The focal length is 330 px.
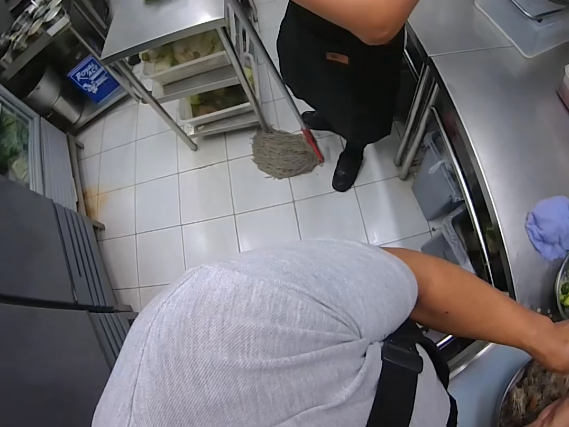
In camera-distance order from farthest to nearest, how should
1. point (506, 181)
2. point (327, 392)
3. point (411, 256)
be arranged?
point (506, 181) > point (411, 256) > point (327, 392)

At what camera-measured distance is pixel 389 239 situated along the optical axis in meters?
1.45

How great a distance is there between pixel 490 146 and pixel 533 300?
1.203 feet

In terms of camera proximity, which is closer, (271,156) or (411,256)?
(411,256)

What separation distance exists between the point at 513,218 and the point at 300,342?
2.147 ft

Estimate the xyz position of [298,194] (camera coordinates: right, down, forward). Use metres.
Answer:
(0.070, -0.091, 1.593)

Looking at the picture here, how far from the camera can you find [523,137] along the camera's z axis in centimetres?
62.0

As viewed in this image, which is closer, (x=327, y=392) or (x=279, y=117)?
(x=327, y=392)

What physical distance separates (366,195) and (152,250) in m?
1.18

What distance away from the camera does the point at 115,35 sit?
0.98 metres

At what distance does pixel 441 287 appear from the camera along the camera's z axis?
322 mm

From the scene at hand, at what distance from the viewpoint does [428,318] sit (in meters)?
0.33

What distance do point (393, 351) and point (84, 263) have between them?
1543 mm

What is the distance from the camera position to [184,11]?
93.0 cm

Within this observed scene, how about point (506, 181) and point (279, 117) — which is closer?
point (506, 181)

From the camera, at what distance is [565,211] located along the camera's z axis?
523 millimetres

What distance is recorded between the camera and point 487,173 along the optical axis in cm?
62.2

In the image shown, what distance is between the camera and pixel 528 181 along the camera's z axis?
0.59m

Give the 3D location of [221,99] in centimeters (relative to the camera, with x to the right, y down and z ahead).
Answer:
(-31.0, -55.2, 149.4)

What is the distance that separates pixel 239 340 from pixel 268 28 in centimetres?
228.3

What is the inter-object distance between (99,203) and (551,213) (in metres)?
2.19

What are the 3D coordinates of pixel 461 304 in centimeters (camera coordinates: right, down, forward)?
(19.8, 10.9, 32.0)

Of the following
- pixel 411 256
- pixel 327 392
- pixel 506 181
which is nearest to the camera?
pixel 327 392
